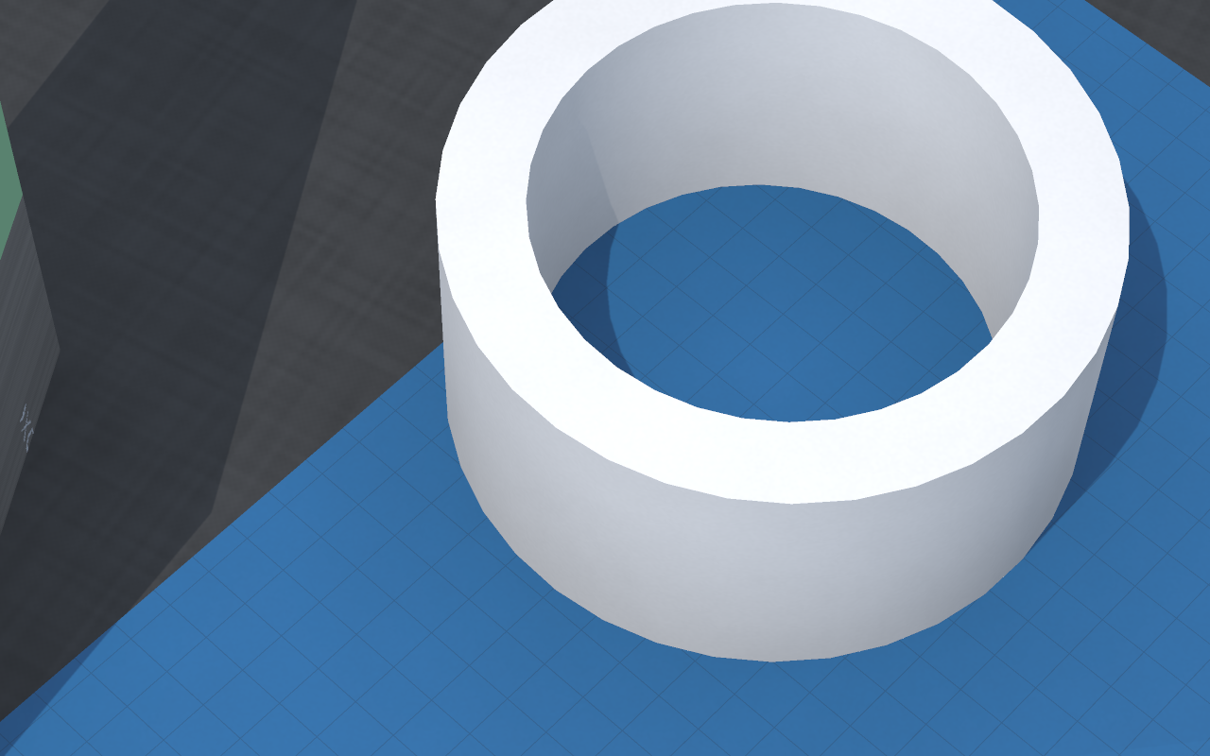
Distance of the spot at pixel (872, 45) from the lens? No need to be exact. Tell me briefly.
Answer: 20 inches or so.
Give the depth of the spot at pixel (482, 54) relative to the camera. No need to be exact. Answer in a sentence.
Answer: The depth is 22 inches.
What's the z-distance of the spot at pixel (1135, 358) from the camera? No need to be exact. Tell me briefly.
Answer: 20 inches or so.
What depth does the camera see the spot at pixel (209, 708) at? No need to be exact. Tell me briefly.
Answer: Estimated at 19 inches.
